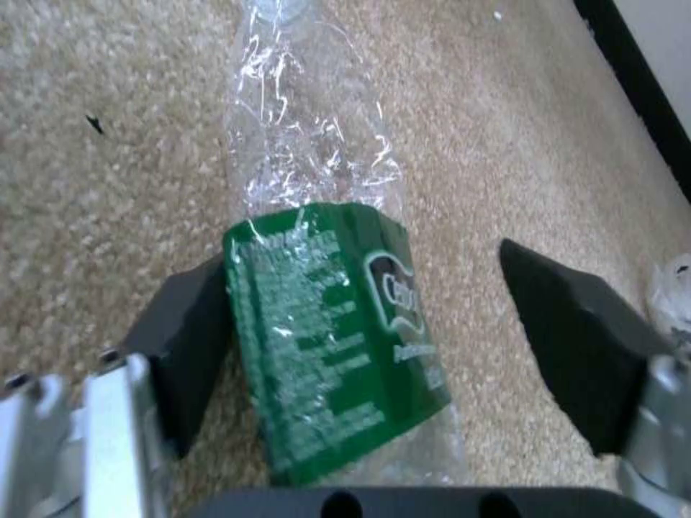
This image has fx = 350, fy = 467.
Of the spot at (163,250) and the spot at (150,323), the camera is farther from the spot at (163,250).
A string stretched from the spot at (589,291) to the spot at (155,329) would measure 10.9 cm.
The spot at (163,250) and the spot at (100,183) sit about 2.2 cm from each other.
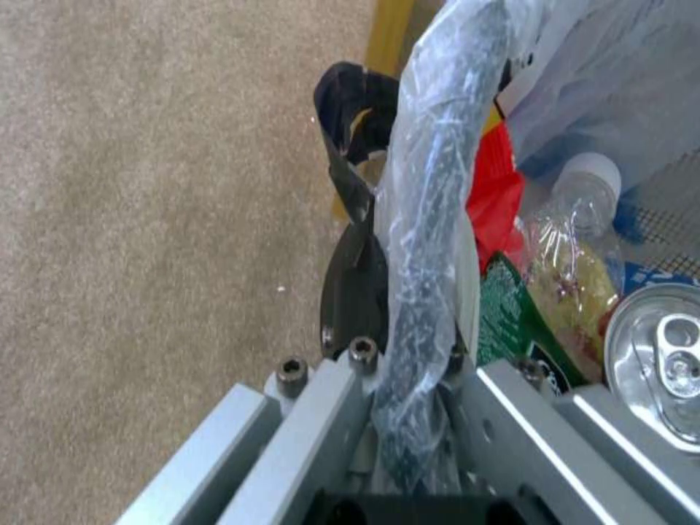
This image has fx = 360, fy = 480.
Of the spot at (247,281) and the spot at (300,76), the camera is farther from the spot at (300,76).
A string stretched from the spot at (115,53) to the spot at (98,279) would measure 24.9 cm.
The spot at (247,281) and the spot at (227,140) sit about 15.2 cm from each other.
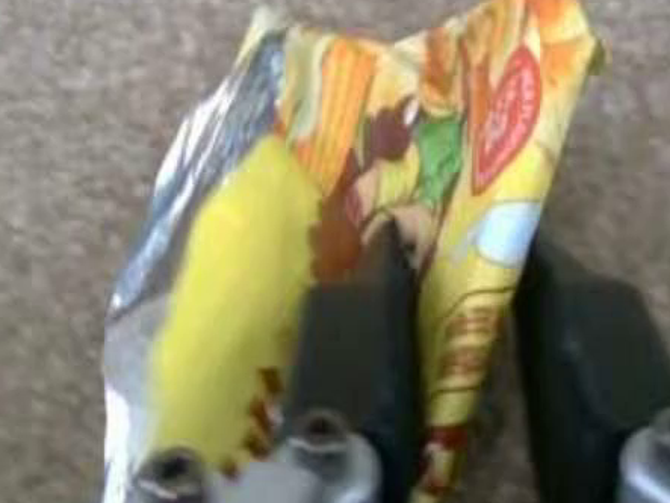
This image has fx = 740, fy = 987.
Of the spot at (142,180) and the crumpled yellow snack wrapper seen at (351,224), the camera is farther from the spot at (142,180).
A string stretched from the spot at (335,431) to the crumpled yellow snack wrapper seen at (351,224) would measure 5.1 cm.
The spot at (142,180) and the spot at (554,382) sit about 10.2 cm from each other.
